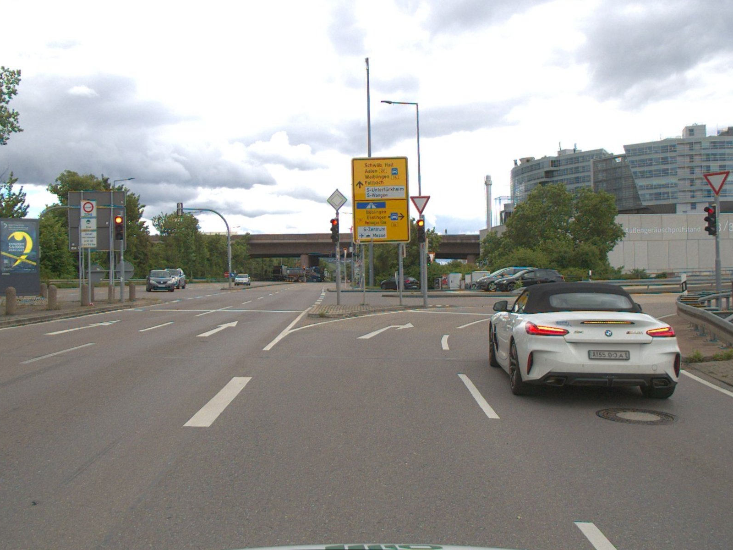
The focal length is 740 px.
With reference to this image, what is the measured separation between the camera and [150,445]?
6.20 m

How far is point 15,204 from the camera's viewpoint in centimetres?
5263

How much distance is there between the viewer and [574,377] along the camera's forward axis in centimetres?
805

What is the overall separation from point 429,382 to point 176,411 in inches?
143

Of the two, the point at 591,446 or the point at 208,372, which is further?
the point at 208,372

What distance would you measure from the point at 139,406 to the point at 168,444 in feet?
6.07

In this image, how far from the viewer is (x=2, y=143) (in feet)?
158

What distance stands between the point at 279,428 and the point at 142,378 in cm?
346

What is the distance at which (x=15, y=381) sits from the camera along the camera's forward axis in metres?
9.35

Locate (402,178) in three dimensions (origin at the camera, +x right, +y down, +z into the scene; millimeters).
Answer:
(1403, -3658, 29449)

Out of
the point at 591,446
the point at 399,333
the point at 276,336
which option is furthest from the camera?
the point at 399,333

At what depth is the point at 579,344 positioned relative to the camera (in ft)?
26.5

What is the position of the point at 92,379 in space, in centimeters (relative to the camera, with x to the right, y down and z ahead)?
(-360, 131, 962)

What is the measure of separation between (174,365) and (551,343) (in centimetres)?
561

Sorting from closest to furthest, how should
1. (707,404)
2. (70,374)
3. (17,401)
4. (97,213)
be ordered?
(17,401) < (707,404) < (70,374) < (97,213)

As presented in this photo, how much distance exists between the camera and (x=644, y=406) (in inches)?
329

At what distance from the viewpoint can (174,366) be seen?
11.0 m

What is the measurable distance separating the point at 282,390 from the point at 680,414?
4467mm

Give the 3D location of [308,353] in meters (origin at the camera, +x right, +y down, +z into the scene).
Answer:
(-1.00, 1.28, 12.67)

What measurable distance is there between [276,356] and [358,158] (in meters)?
18.2

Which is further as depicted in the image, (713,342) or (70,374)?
(713,342)

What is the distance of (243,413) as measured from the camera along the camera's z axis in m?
7.55

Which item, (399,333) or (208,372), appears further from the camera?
(399,333)
